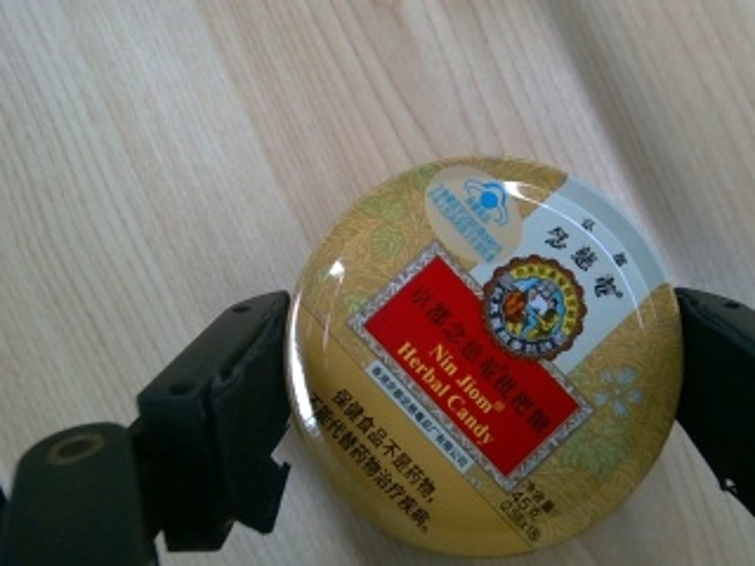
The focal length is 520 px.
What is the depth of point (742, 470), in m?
0.074
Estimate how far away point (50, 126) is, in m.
0.111
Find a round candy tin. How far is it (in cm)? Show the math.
Pixel: (487, 347)
Endpoints: (289, 357), (680, 357)
Size in the image = 680 - 289 = 391 px
True size ≈ 6.3 cm
Distance = focal length × true size / size in the image = 520 × 6.3 / 391 = 8.4 cm
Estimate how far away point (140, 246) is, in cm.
11.1
